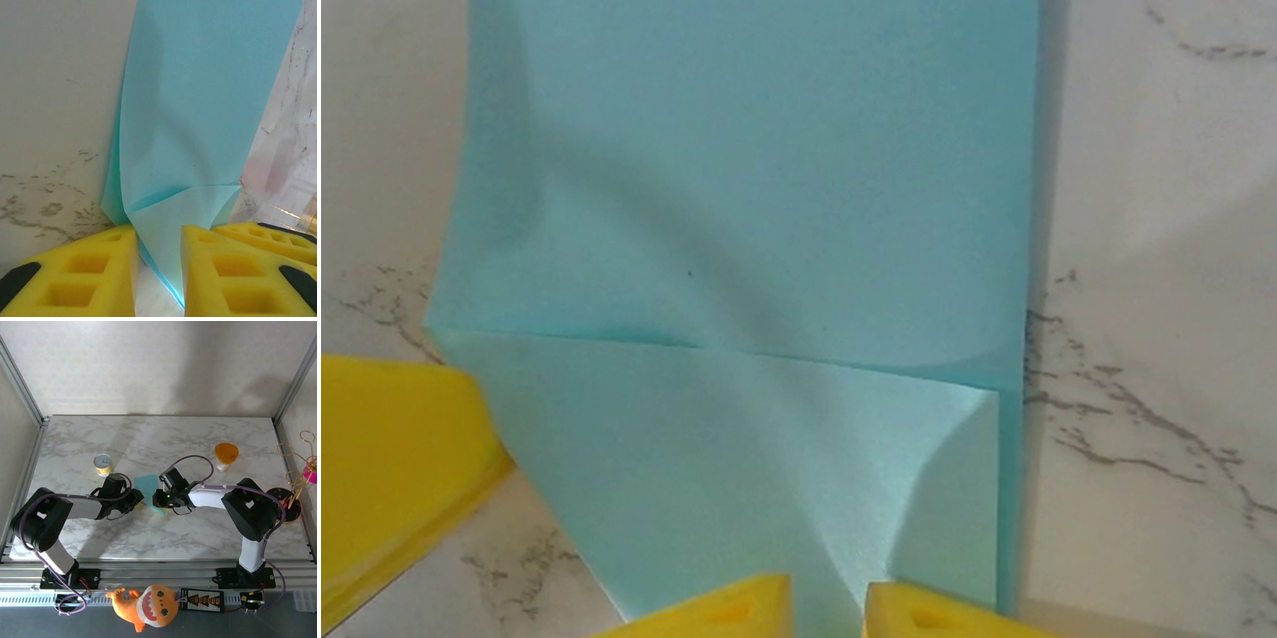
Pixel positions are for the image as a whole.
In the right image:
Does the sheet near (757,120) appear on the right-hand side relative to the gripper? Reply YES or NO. NO.
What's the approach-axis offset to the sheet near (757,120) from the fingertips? 1.2 inches.
